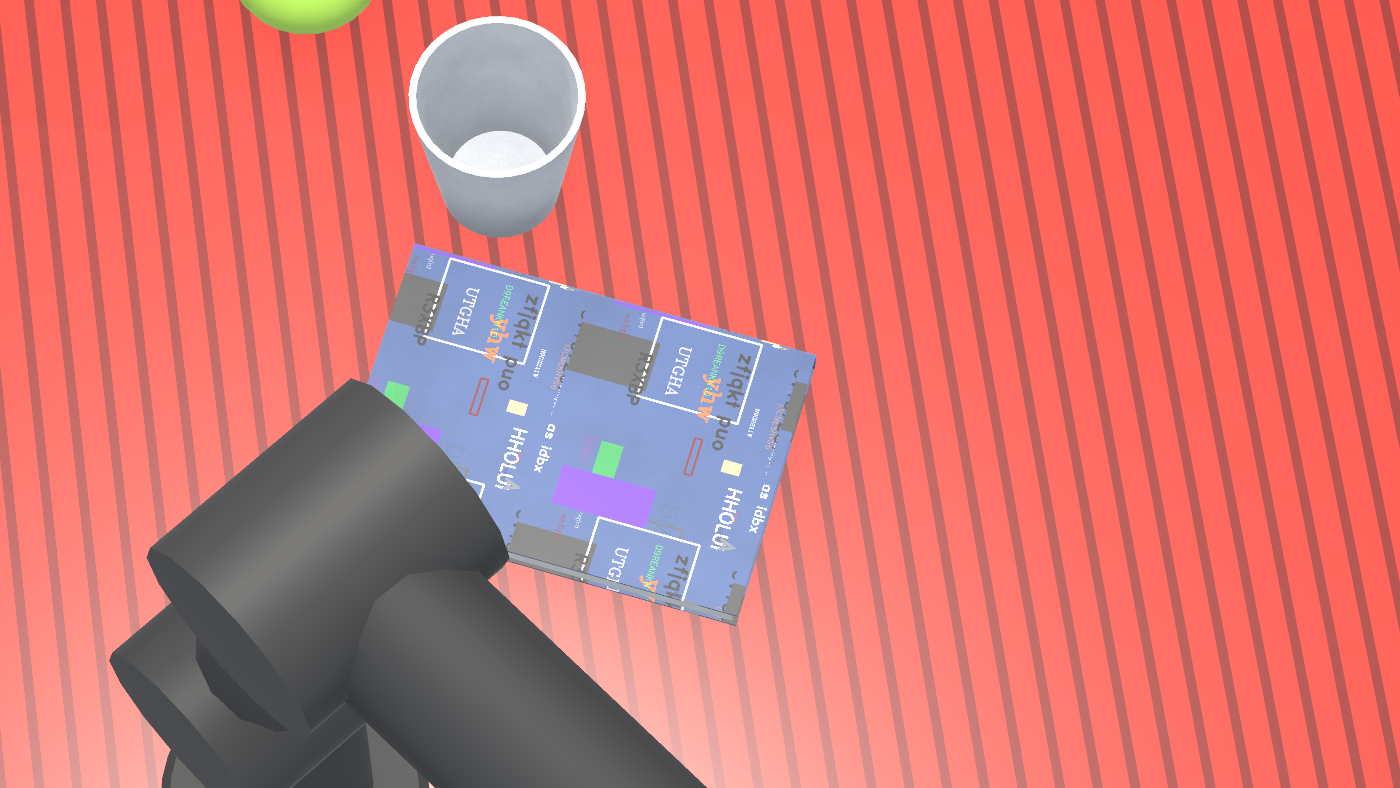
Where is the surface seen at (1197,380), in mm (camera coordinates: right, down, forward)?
(208, -6, 2249)

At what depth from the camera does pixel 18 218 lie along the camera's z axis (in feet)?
7.43

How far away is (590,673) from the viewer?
7.208 ft

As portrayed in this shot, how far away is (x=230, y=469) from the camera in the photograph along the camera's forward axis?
222.6cm

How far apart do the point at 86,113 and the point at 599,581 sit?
0.994 feet

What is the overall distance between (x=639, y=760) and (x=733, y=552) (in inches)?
18.05

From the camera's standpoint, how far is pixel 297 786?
203.2 cm

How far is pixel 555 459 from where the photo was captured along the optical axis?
2.22m

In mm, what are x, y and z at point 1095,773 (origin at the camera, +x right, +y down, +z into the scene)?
(161, 154, 2186)

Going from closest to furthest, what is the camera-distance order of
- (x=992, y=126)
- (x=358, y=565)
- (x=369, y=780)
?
(x=358, y=565) → (x=369, y=780) → (x=992, y=126)

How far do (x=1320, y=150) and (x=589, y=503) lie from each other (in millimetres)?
352

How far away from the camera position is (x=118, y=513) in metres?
2.22

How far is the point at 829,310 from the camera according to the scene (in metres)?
2.26

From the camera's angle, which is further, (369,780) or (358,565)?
(369,780)

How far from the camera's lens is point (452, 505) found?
69.07 inches

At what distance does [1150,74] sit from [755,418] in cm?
23.6

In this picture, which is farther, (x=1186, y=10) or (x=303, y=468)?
(x=1186, y=10)
